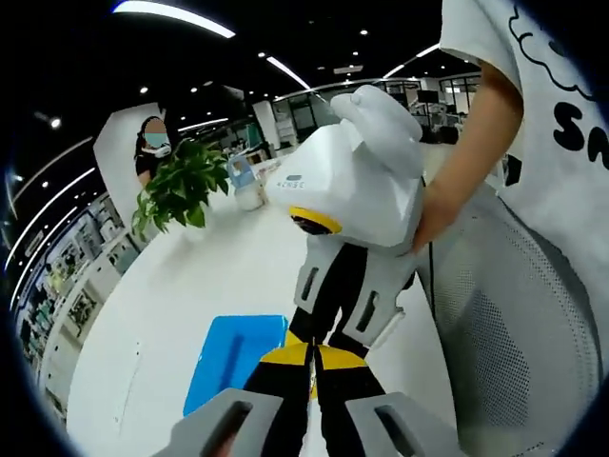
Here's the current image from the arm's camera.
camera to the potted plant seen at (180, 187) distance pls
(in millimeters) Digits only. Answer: 443
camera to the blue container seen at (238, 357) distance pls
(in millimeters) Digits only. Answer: 251
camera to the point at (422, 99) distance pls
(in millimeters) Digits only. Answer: 3291
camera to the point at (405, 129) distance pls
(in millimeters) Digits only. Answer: 65
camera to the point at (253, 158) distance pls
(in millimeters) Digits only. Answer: 2071
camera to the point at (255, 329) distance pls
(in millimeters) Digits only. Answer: 269
